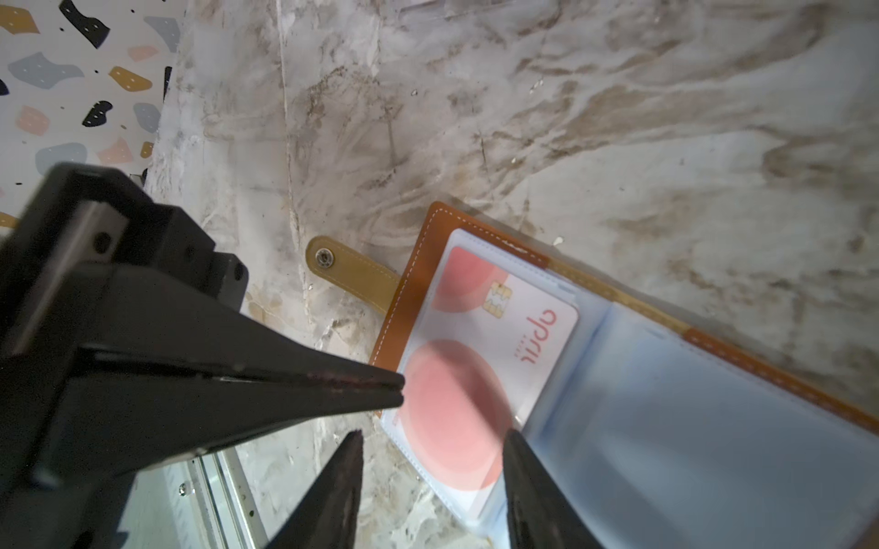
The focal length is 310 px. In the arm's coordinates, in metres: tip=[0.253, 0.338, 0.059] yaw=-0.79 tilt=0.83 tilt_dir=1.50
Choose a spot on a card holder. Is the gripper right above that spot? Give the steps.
Card holder: at (409, 294)
Spot straight below the gripper: (472, 420)
Error right in the picture ~ -0.035 m
Error up in the picture ~ 0.046 m
Picture right, in the arm's axes = (cos(yaw), sin(yaw)) = (cos(-0.79), sin(-0.79)) = (0.704, -0.710)
Picture up, in the arm's axes = (-sin(yaw), cos(yaw)) = (0.710, 0.704)
Move = error right * picture right + error up * picture up = -0.035 * (0.704, -0.710) + 0.046 * (0.710, 0.704) = (0.008, 0.057) m
Target = tip + move = (0.253, 0.338) + (0.008, 0.057) = (0.261, 0.395) m
Distance to move = sqrt(0.008**2 + 0.057**2) = 0.058 m
Lined up (within 0.02 m)? 0.058 >= 0.02, so no
